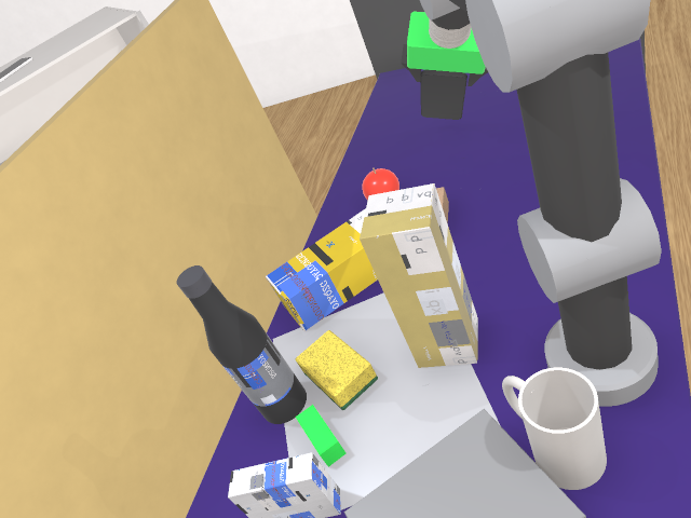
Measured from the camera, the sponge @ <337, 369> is 71.4cm away.
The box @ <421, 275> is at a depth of 60.2cm.
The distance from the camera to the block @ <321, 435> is 65.9cm.
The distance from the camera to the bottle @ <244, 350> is 64.2cm.
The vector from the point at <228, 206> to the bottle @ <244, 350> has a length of 75.9cm.
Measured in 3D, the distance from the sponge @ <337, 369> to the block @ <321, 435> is 8.5cm.
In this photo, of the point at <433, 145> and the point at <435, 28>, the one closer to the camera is the point at <435, 28>.
